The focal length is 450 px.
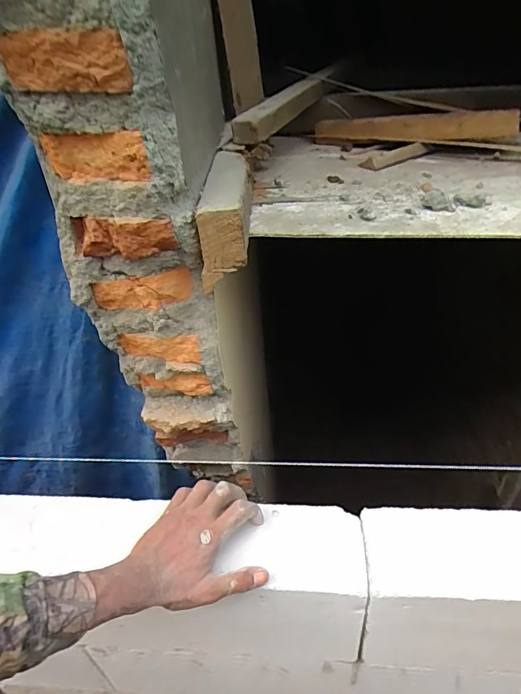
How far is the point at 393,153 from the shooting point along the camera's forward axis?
723 mm

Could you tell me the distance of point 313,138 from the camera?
0.802 meters

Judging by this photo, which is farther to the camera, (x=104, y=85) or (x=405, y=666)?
(x=405, y=666)

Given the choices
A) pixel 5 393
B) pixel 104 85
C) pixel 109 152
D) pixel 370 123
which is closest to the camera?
pixel 104 85

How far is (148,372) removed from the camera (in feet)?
1.788

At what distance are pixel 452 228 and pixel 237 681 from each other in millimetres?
679

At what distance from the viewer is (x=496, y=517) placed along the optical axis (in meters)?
0.506

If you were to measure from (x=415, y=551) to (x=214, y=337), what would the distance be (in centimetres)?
32.2

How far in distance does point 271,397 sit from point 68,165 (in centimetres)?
129.3

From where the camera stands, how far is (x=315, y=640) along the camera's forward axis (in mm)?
536

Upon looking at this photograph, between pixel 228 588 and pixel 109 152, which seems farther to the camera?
pixel 228 588

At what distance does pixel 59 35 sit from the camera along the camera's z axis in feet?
1.013

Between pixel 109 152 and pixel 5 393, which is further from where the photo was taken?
pixel 5 393

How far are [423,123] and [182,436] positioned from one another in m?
0.645

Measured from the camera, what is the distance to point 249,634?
1.780 feet

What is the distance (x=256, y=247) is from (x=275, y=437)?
32.57 inches

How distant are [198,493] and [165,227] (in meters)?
0.292

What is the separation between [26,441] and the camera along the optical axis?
1139 millimetres

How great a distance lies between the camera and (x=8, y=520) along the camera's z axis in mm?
541

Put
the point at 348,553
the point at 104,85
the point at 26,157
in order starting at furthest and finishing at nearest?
1. the point at 26,157
2. the point at 348,553
3. the point at 104,85

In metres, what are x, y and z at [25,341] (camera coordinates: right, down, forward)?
(-0.505, -0.011, 0.960)

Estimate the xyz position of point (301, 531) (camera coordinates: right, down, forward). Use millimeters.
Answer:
(48, 213, 515)

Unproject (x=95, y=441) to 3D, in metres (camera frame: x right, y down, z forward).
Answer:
(-0.424, 0.242, 1.150)
